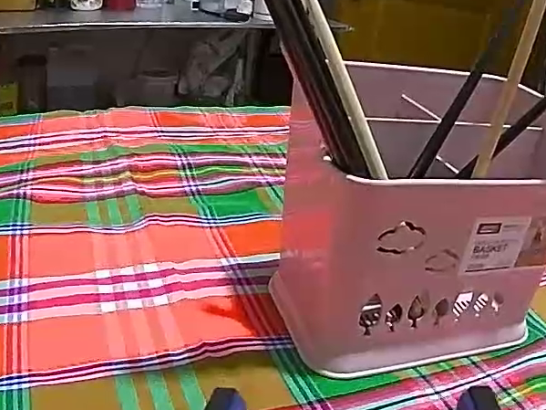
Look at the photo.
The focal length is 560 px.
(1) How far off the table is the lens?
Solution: 19.3 cm
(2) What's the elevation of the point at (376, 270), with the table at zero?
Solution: 6.1 cm
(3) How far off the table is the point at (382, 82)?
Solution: 12.8 cm
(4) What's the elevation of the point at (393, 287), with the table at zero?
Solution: 4.9 cm
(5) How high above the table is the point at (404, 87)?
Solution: 12.6 cm
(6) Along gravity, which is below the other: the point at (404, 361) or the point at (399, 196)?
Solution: the point at (404, 361)
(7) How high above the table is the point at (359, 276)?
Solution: 5.7 cm
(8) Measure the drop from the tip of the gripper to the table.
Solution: 9.9 cm
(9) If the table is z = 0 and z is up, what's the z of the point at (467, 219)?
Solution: 8.7 cm
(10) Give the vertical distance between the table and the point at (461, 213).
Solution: 9.0 cm
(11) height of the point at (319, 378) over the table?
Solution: 0.0 cm
